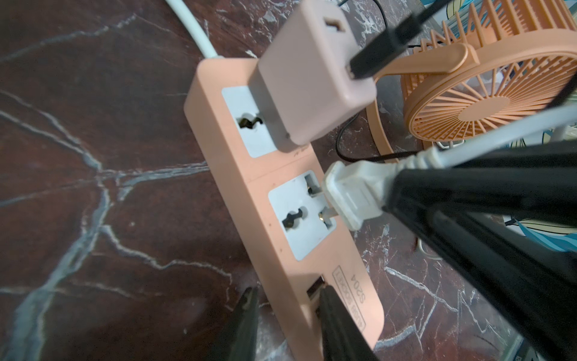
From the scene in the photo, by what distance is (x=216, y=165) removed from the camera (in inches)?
4.08

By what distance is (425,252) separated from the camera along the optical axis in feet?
0.737

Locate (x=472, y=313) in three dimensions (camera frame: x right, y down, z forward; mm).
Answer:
(238, 161, 259)

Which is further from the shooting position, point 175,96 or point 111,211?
point 175,96

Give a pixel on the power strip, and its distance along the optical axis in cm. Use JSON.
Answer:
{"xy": [247, 200], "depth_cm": 9.2}

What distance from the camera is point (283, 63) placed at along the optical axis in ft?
0.264

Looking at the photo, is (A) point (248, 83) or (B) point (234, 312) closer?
(B) point (234, 312)

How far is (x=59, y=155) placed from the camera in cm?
7.9

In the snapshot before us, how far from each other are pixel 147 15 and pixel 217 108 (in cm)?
7.7

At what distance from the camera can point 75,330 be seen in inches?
2.80

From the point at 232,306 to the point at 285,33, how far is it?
0.383 ft

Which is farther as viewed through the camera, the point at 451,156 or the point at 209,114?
the point at 209,114

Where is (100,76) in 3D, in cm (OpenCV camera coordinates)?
(-8.6, -4.5, 9.3)

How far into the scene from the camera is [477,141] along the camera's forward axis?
6.2cm

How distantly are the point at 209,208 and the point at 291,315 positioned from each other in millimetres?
65

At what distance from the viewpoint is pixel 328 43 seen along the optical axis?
6.9cm

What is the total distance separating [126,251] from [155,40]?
4.10 inches

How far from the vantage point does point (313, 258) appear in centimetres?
10.0
